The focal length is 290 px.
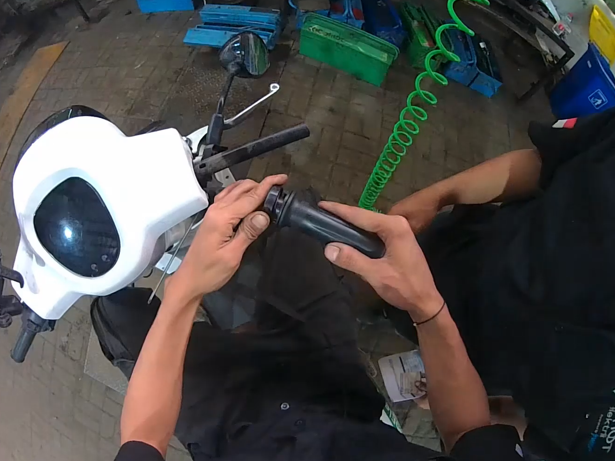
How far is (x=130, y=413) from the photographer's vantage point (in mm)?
255

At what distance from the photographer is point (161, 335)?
0.938 feet

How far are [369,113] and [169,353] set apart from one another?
1.550 meters

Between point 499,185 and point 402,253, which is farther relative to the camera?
point 499,185

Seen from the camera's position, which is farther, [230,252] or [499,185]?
[499,185]

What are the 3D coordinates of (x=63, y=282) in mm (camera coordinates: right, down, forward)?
(-319, 68, 273)

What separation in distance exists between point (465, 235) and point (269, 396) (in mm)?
442

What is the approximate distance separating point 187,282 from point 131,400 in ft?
0.590

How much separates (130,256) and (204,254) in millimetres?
115

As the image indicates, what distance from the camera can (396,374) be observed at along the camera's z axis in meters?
0.658

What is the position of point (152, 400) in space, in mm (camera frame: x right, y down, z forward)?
(-181, 209, 267)

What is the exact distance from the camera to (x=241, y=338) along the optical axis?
1.613ft

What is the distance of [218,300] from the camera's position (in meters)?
0.973

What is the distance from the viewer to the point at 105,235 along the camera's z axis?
0.941 ft

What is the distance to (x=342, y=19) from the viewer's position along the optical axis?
1392 millimetres

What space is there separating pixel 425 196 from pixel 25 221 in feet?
1.983

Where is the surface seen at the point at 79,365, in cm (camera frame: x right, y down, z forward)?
(-123.7, 76.1, 108.6)

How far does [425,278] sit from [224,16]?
1.940 meters

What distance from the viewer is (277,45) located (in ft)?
5.334

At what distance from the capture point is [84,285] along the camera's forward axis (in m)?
0.290
